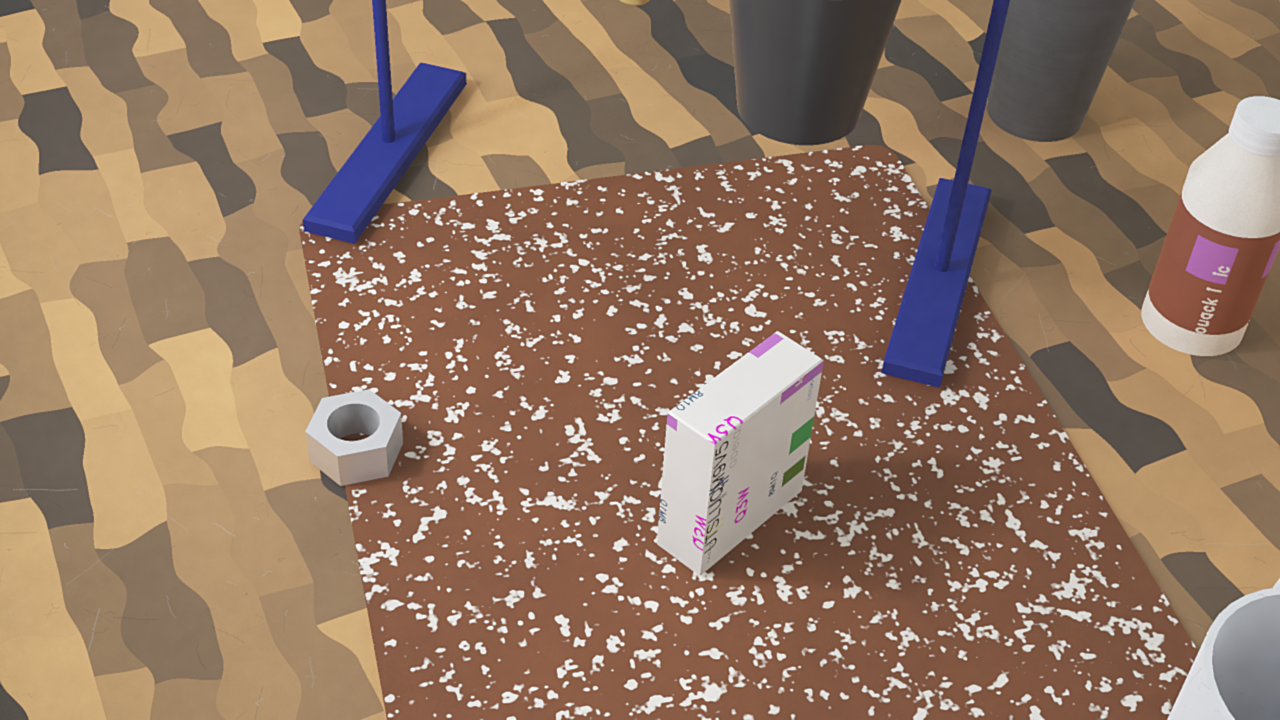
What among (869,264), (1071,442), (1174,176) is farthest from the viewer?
(1174,176)

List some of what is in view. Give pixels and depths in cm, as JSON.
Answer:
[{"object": "box", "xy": [737, 451], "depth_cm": 70.0}]

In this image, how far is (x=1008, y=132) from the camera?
3.268ft

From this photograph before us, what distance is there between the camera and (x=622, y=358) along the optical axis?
2.748ft

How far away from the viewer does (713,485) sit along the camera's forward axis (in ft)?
2.293

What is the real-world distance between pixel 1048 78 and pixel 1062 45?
0.081ft

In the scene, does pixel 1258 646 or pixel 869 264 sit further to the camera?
pixel 869 264

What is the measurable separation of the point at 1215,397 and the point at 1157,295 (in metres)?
0.061

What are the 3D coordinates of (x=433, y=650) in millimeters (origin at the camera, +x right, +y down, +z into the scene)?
(-87, 123, 703)

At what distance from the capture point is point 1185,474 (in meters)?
0.800

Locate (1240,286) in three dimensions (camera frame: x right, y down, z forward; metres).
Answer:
(0.299, -0.037, 0.829)

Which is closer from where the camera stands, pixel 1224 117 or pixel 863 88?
pixel 863 88

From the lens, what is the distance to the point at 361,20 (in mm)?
1053

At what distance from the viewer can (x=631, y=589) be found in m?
0.732

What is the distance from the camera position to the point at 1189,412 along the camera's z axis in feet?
2.726

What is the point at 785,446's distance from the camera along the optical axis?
73.6 cm

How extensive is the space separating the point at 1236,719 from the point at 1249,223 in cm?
25.3

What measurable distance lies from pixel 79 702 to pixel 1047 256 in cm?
54.7
